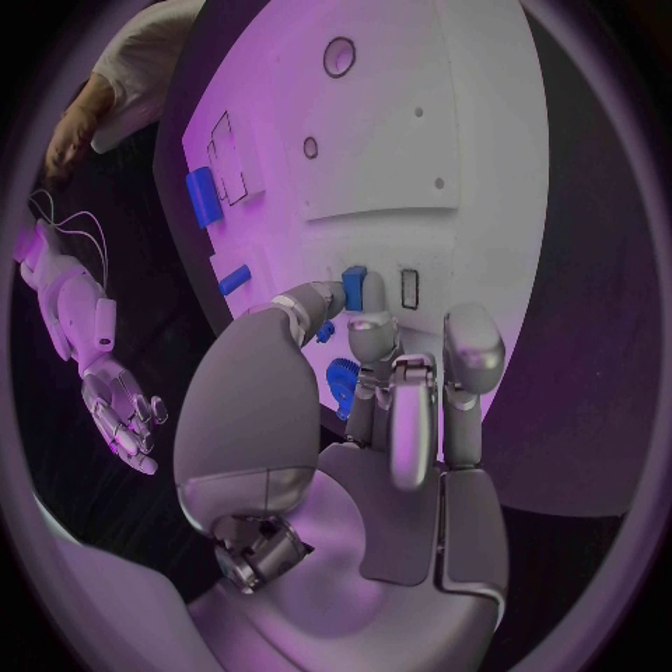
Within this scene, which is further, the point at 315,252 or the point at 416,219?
the point at 315,252

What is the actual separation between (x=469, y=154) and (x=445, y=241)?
0.130 feet

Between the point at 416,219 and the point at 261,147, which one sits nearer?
the point at 416,219

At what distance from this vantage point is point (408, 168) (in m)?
0.08

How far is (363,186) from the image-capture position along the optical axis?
0.10m

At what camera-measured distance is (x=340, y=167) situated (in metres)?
0.10

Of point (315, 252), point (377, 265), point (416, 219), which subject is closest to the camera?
point (416, 219)

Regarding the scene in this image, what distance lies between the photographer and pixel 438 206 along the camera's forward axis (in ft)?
0.26

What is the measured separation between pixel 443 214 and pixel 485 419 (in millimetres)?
145

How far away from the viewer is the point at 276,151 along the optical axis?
0.389 feet

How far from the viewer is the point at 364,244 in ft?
0.38

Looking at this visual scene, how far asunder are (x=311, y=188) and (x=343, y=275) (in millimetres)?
54

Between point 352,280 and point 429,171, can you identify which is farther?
point 352,280

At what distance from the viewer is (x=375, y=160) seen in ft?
0.28

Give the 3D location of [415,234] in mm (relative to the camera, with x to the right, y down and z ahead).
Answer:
(44, -47, 98)

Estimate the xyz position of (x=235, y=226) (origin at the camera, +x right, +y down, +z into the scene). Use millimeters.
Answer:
(-121, -105, 193)

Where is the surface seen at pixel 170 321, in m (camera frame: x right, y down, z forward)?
(-0.591, -0.044, 0.517)

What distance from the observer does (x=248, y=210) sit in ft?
0.56

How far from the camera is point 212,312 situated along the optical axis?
0.44m

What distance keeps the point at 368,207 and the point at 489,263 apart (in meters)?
0.07

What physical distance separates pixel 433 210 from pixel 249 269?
0.617 feet

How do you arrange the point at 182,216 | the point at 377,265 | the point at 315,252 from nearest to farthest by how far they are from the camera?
the point at 377,265 → the point at 315,252 → the point at 182,216

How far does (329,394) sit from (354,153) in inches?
9.15
